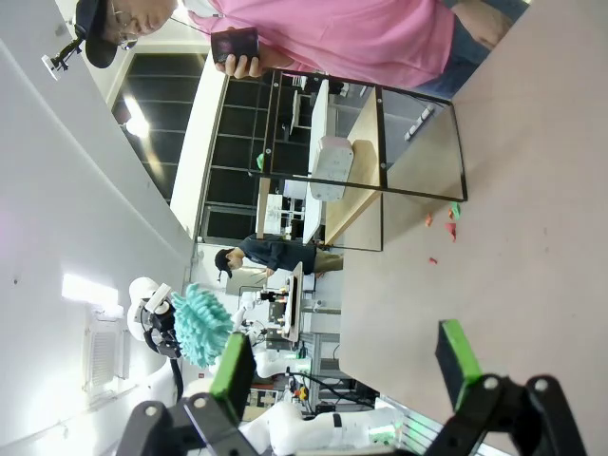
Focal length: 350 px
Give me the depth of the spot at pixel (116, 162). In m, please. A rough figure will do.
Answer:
2.7 m
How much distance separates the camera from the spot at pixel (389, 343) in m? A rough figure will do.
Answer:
0.8 m
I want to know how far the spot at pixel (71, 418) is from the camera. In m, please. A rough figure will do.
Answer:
2.0 m
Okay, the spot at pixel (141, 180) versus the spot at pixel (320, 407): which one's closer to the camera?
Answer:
The spot at pixel (320, 407)
